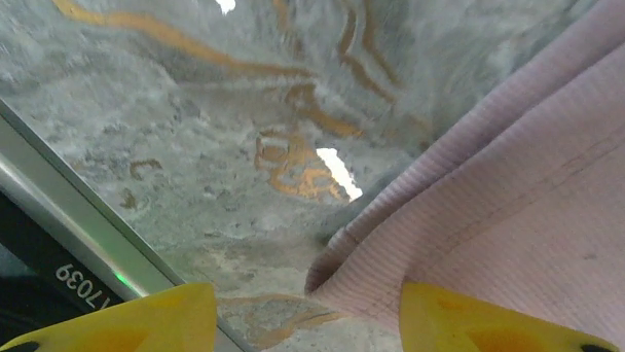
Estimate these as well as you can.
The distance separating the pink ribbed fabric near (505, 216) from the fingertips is 4.8 centimetres.
